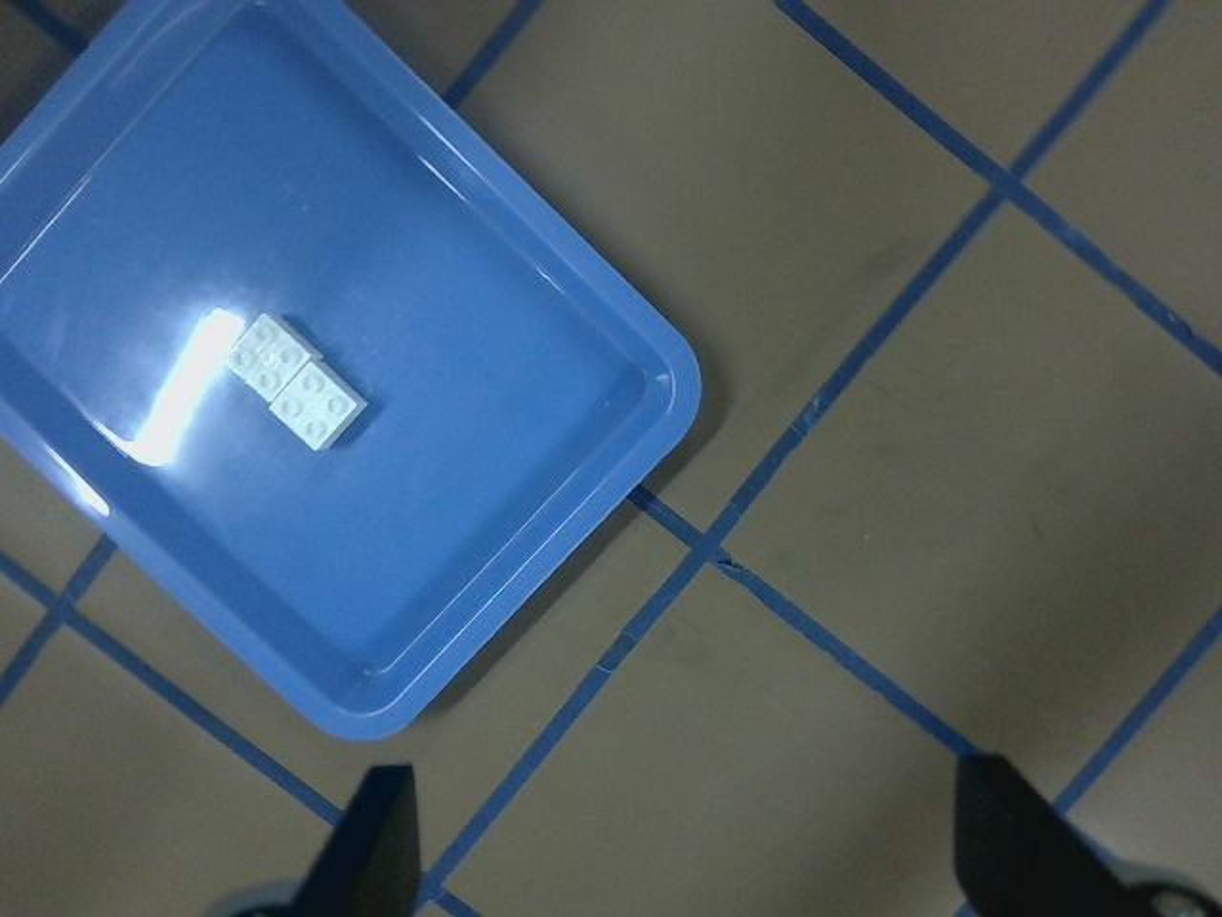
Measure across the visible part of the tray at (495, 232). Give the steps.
Real size ≈ 33.2 cm
Edges: (46, 98), (547, 577)
Size in pixels = √((547 - 46)² + (577 - 98)²) = 693 px
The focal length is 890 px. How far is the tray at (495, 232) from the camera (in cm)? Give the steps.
Depth = focal length × real size / size in pixels = 890 × 33.2 / 693 = 42.6 cm
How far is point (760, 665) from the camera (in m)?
0.468
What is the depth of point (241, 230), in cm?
45.5
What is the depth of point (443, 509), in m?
0.465
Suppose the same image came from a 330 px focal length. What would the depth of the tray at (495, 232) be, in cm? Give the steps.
Depth = focal length × real size / size in pixels = 330 × 33.2 / 693 = 15.8 cm
